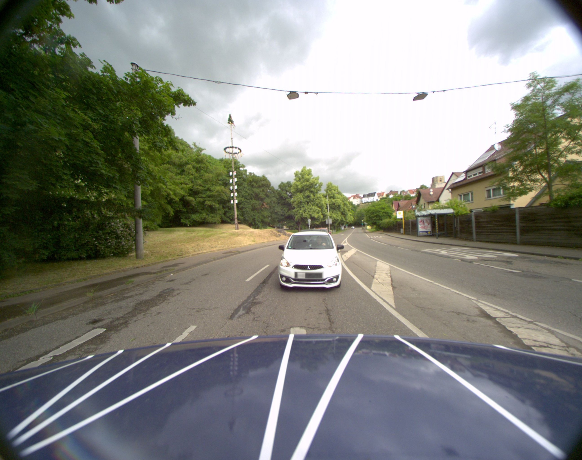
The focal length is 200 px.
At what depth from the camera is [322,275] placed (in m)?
4.74

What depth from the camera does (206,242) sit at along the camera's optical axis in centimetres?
1806

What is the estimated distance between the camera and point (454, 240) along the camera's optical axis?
1683 cm

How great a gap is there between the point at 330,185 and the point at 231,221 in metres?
31.9

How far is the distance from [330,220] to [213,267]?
46.1 meters

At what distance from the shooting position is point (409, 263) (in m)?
9.30

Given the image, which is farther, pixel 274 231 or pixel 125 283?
pixel 274 231

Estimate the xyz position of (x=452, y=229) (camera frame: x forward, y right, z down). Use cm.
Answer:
(1907, 1498, -28)

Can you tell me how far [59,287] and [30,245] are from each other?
142cm

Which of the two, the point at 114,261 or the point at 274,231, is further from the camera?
the point at 274,231

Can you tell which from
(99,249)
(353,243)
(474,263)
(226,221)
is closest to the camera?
(474,263)

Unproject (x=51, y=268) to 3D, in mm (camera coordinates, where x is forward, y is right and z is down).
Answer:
(8510, -10032, 1513)

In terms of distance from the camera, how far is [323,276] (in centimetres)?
477

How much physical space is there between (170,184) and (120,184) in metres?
18.3

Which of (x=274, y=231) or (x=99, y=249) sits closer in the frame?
(x=99, y=249)

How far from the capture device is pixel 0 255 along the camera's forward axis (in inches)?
245

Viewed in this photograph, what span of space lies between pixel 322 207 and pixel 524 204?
29.6 metres

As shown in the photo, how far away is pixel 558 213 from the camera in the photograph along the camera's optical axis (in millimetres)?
9504

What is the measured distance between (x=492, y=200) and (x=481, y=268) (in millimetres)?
23363

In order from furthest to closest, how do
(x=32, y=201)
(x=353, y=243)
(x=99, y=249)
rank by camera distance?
(x=353, y=243) > (x=99, y=249) > (x=32, y=201)

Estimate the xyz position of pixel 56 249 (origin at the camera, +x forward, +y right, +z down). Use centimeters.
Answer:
(731, -844, 62)

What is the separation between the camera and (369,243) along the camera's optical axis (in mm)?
20301

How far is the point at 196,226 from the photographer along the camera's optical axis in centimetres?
3963
